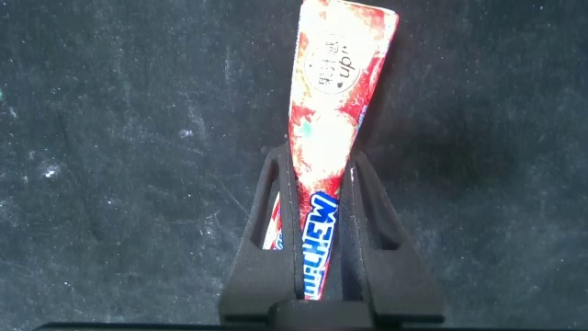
the depth at the red Hi-Chew candy pack at (335, 83)?
a) 0.093 metres b) 0.195 metres c) 0.406 metres
a) 0.093 metres
How far away from the viewer does pixel (334, 181) sit?
a) 0.429 metres b) 0.055 metres c) 0.216 metres d) 0.109 metres
d) 0.109 metres
Is pixel (52, 197) at a shallower depth than pixel (42, 17)?
a) No b) Yes
a) No
depth of pixel (568, 18)
a) 0.106 metres b) 0.066 metres
a) 0.106 metres
Report the point-to-point distance between the red Hi-Chew candy pack at (335, 83) and pixel (125, 276).
a) 0.386 metres b) 0.230 metres c) 0.137 metres
c) 0.137 metres
I want to know how far pixel (140, 253) is from pixel (334, 181).
a) 0.144 metres b) 0.102 metres
b) 0.102 metres
Camera-to-pixel (140, 253) range?
a) 0.101 metres b) 0.143 metres c) 0.071 metres
b) 0.143 metres
